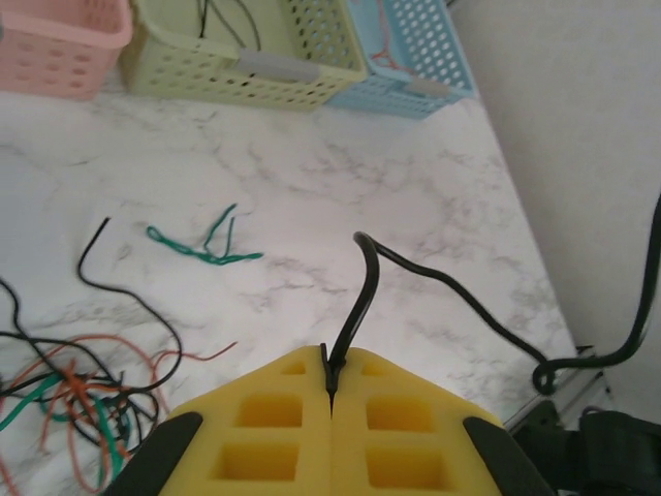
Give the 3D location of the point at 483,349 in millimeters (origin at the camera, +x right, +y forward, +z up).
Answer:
(197, 508, -130)

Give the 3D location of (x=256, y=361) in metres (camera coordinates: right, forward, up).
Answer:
(-0.058, 0.322, -0.091)

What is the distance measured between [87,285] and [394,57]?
0.504 metres

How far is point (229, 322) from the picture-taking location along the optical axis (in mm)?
318

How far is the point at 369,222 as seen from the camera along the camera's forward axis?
450 mm

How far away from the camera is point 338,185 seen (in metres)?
0.437

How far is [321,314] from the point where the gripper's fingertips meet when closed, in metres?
0.281

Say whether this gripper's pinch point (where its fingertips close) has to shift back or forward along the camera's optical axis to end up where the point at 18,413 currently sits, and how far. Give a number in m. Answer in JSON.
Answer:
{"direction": "forward", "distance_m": 0.127}

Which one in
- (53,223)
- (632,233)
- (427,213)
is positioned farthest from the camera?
(632,233)

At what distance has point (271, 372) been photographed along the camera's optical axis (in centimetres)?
7.8

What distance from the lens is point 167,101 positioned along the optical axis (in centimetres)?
34.3

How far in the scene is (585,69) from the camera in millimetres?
662

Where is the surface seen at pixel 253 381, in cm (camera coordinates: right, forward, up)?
(-1.4, 7.5, -2.5)

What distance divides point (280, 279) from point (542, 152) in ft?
1.971

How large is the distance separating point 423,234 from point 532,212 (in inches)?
14.29

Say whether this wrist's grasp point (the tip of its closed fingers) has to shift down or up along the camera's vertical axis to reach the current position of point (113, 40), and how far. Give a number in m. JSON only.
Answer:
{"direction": "up", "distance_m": 0.153}

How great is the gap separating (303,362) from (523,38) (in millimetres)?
842

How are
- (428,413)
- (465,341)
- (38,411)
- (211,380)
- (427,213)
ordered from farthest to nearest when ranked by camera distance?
(427,213) → (465,341) → (211,380) → (38,411) → (428,413)

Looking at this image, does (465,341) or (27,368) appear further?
(465,341)

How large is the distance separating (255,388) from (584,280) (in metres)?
0.780

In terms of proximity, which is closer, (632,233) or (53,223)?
(53,223)

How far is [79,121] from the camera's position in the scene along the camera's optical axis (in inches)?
11.56

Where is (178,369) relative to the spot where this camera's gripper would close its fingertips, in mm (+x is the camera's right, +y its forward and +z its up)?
(-108, 190, -57)

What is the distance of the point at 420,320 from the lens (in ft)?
1.485

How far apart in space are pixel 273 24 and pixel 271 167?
180 mm

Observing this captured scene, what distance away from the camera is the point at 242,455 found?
0.195 ft
